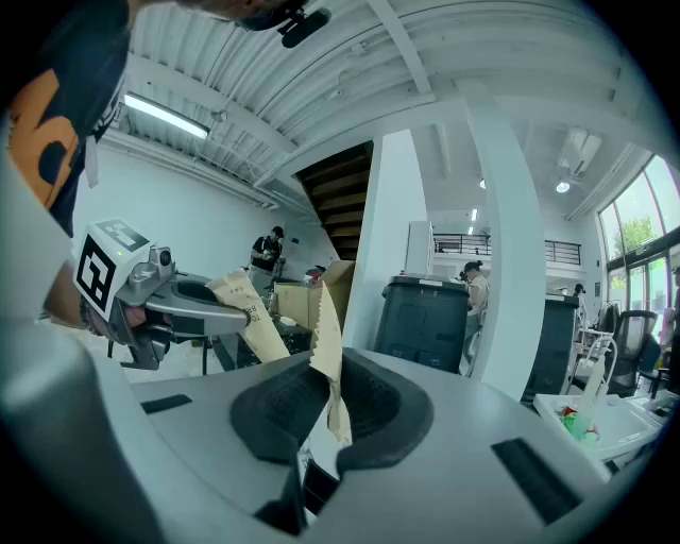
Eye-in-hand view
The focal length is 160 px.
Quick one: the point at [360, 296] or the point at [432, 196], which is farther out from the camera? The point at [432, 196]
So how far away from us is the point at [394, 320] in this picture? 95.7 cm
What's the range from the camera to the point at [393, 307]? 98.3 cm
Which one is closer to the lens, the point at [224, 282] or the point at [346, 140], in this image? The point at [224, 282]
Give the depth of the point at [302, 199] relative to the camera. 324.0 cm
